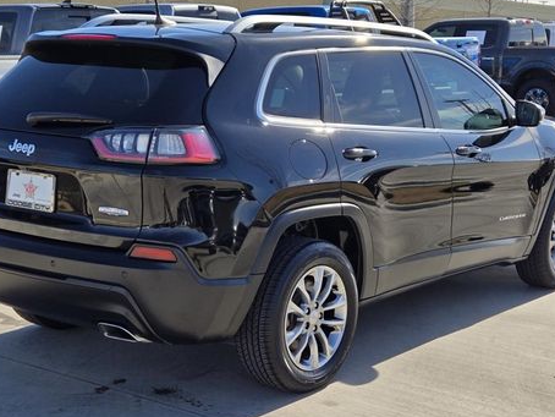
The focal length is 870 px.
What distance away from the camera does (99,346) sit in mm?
4865

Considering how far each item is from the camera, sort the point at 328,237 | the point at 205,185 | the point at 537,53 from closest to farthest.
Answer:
the point at 205,185 → the point at 328,237 → the point at 537,53

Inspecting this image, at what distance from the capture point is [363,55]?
15.5 ft

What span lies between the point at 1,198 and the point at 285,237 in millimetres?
1334

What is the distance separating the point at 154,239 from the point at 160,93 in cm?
66

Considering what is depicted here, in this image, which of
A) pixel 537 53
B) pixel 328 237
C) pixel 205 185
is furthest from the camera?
pixel 537 53

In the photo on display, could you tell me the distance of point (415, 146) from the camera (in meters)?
4.77

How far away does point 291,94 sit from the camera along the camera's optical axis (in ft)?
13.9

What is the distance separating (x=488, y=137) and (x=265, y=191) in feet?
6.98

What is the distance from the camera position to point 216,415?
157 inches

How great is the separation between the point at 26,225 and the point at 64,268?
0.31 metres

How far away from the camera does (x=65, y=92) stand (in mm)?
4066

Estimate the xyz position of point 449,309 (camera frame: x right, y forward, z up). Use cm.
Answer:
(111, 564, -65)

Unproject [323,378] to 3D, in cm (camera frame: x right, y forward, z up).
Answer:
(22, 429, -83)

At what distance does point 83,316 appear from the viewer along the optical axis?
380cm

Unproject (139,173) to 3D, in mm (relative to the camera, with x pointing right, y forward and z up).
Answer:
(-581, 3683, 150)

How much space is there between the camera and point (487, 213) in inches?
211

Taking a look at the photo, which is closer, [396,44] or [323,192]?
[323,192]

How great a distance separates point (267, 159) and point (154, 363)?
4.59 feet

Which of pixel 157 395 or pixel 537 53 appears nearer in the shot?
pixel 157 395

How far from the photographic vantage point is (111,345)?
4.90 m

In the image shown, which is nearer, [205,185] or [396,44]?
[205,185]

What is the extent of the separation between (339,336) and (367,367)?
36cm
